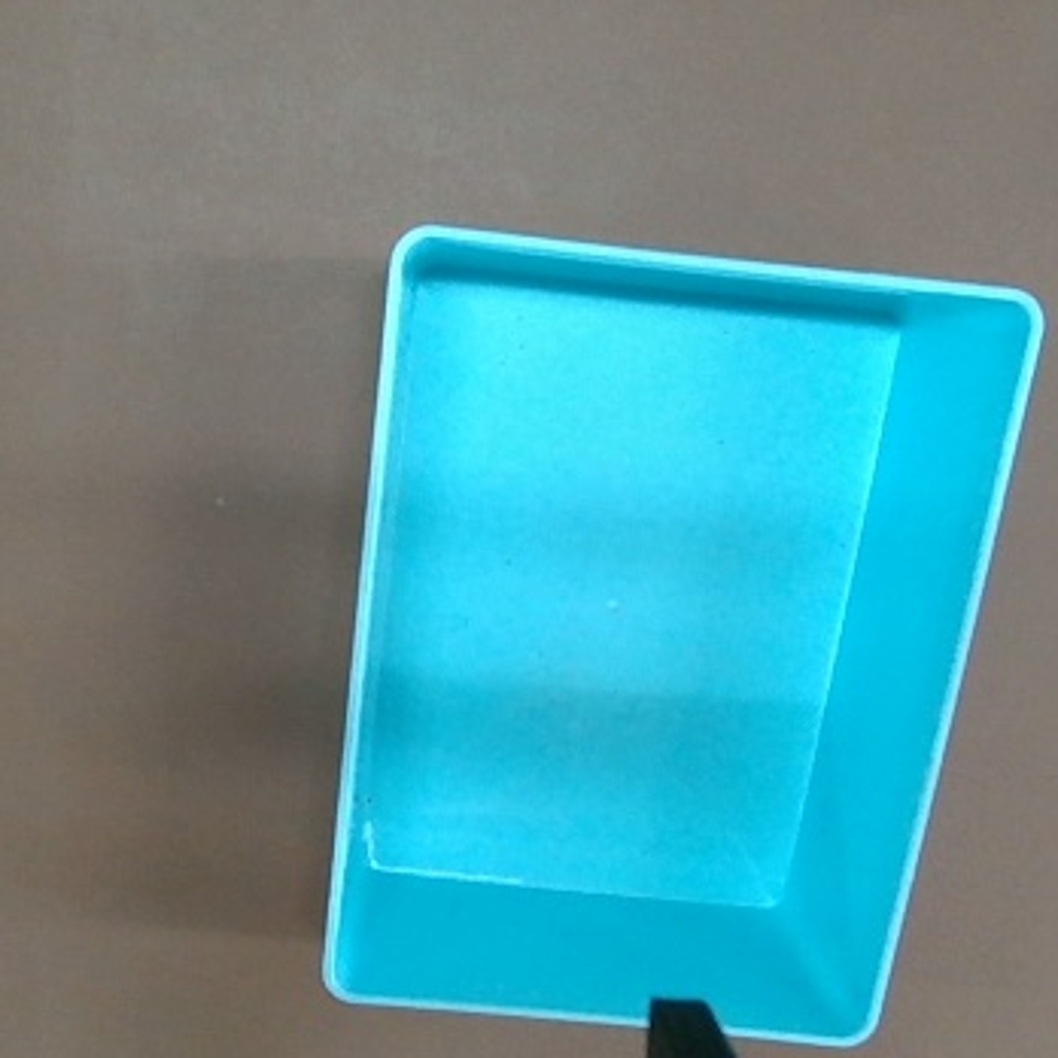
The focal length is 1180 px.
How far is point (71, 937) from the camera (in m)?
0.612
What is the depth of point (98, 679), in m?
0.575
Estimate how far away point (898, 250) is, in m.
0.518
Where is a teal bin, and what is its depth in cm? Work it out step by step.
Location: (691, 490)
Edges: (360, 610), (959, 673)
Apparent size = sqrt((959 - 360)**2 + (673 - 610)**2) = 602 px
Physical size ~ 26.0 cm
Distance from the camera = focal length * physical size / apparent size = 1180 * 26.0 / 602 = 51.0 cm
